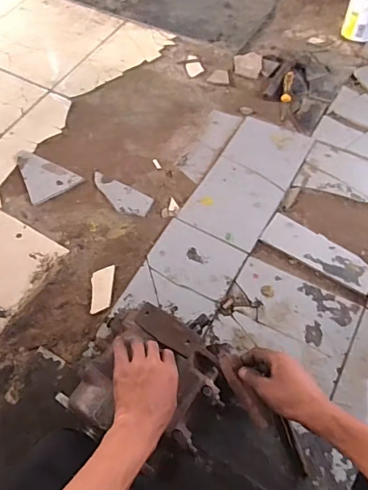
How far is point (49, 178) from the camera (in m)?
1.109
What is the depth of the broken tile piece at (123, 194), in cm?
106.5
